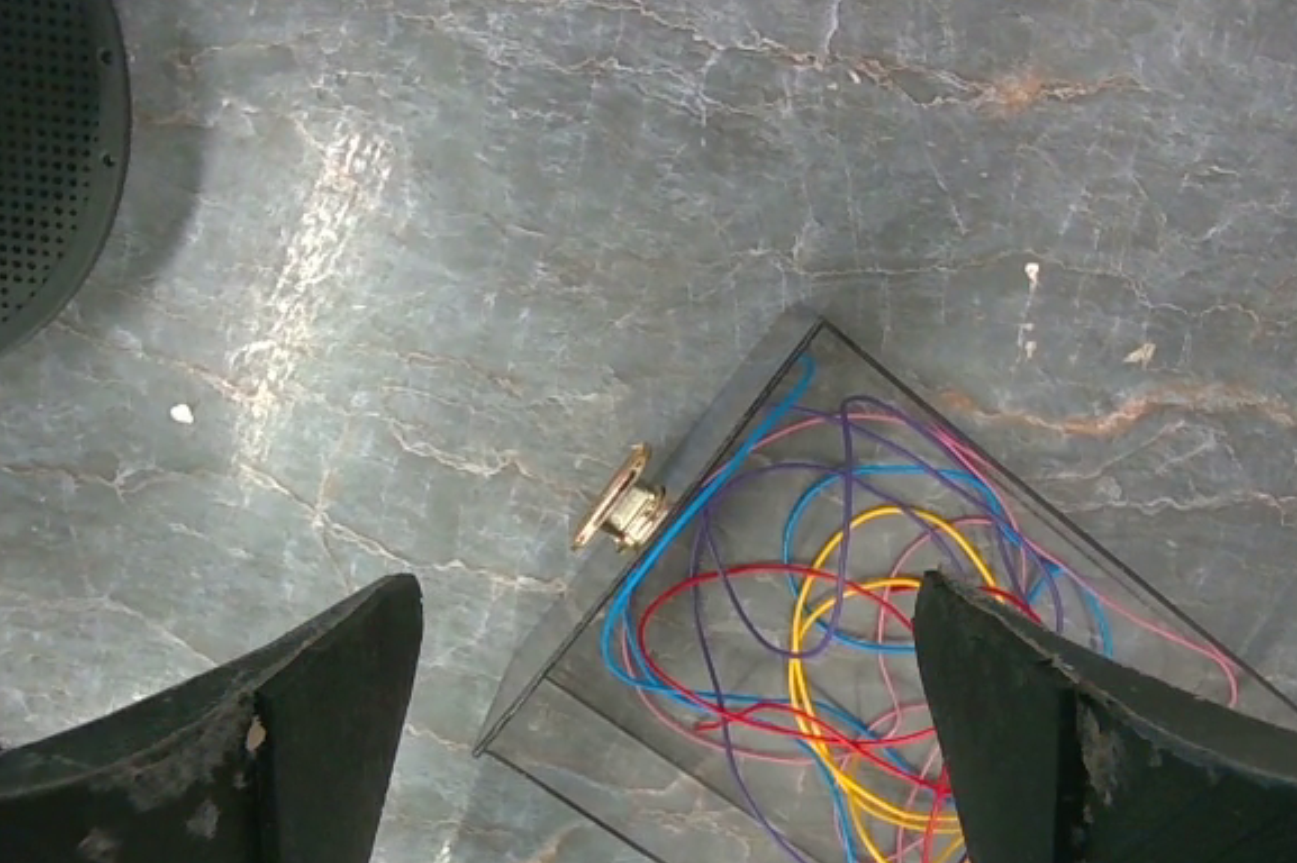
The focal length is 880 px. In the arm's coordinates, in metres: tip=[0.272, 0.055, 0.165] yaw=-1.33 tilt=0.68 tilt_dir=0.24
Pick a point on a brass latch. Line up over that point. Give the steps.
Brass latch: pixel (619, 500)
Going straight down, the gripper lands at: (664, 449)
Offset right in the picture ≈ -0.014 m
Offset up in the picture ≈ -0.009 m
Picture right, in the arm's axes = (cos(yaw), sin(yaw)) = (cos(-1.33), sin(-1.33)) = (0.238, -0.971)
Picture up, in the arm's axes = (-sin(yaw), cos(yaw)) = (0.971, 0.238)
Move = offset right * picture right + offset up * picture up = -0.014 * (0.238, -0.971) + (-0.009) * (0.971, 0.238) = (-0.012, 0.011) m
New position = tip + move = (0.272, 0.055) + (-0.012, 0.011) = (0.260, 0.066) m
Distance to move = sqrt((-0.012)^2 + 0.011^2) = 0.016 m
Lined up already (within 0.02 m)? 0.016 < 0.02, so yes
